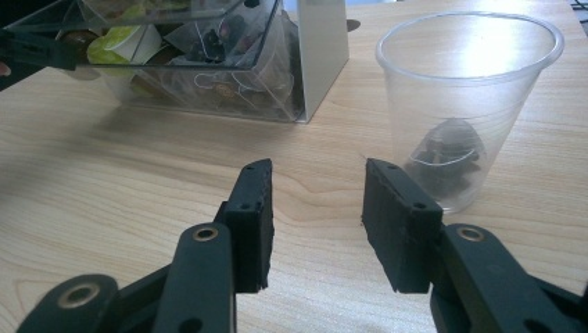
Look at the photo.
### Please tell me the depth of the spot at (90, 39) as seen from the camera. [centimetres] Round it. Answer in JSON.
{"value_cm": 31}

### Compute the depth of the spot at (201, 143) in camera coordinates. [centimetres] Round it. Answer in JSON.
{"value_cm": 28}

### Given the dark tea bag and the spot at (351, 229), return the one farther from the camera. Answer in JSON.
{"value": "spot at (351, 229)"}

